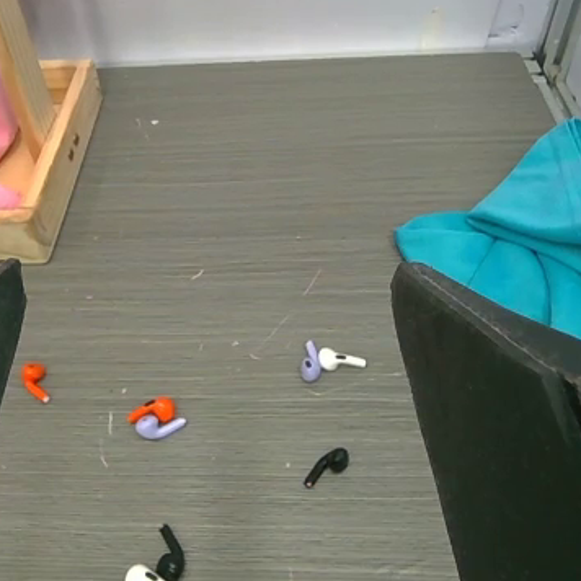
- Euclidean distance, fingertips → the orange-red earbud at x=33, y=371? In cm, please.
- Approximately 34.9 cm.
